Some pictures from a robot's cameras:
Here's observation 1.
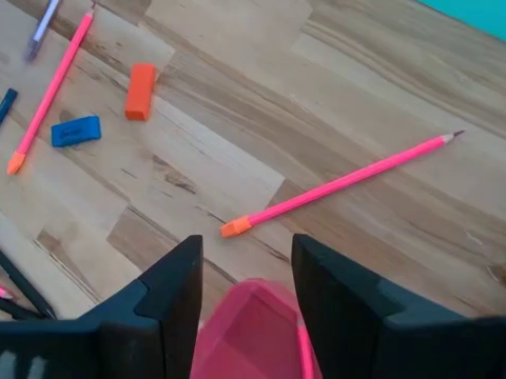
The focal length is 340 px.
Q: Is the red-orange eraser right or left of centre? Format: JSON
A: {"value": "left"}
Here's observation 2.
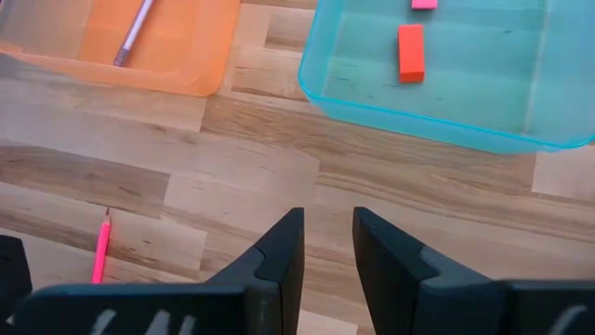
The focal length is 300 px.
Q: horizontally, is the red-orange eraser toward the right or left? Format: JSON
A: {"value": "right"}
